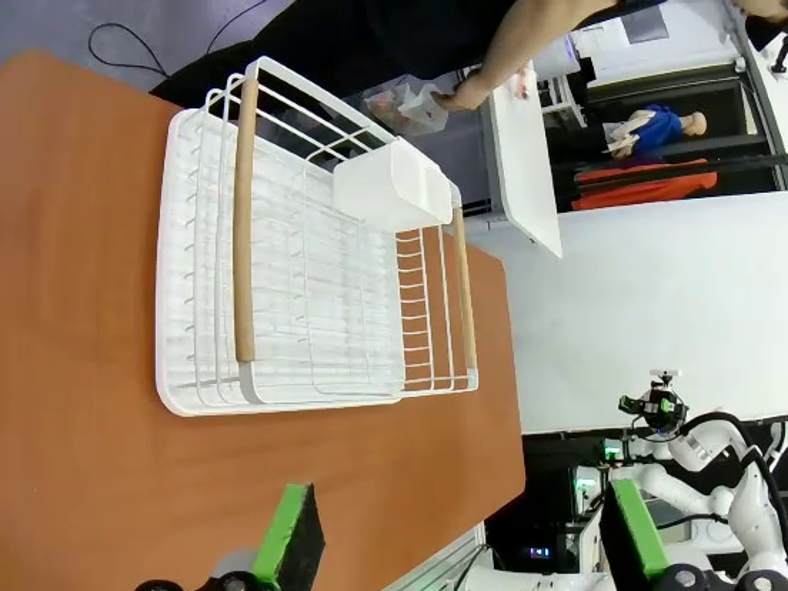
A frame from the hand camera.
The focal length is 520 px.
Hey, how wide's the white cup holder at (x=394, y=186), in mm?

162 mm

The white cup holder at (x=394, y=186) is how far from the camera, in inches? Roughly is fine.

23 in

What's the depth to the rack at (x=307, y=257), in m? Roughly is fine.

0.62 m

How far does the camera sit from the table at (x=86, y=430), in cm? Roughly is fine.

34 cm

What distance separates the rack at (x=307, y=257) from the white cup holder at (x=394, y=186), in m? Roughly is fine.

0.14 m

